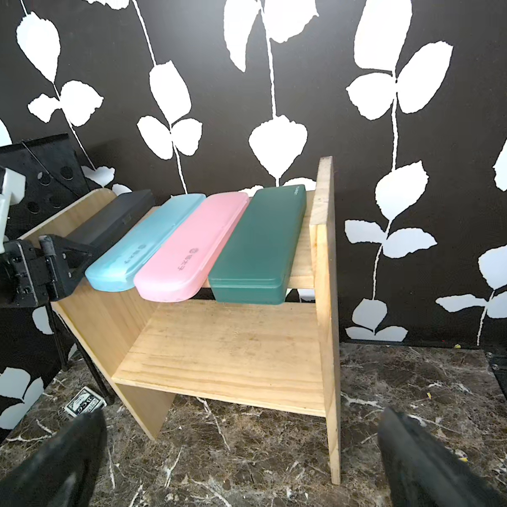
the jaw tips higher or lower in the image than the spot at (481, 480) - Higher.
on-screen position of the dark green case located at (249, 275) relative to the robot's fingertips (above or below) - Above.
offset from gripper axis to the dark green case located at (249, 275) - Right by 0.8cm and down by 3.4cm.
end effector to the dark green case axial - 15.4cm.
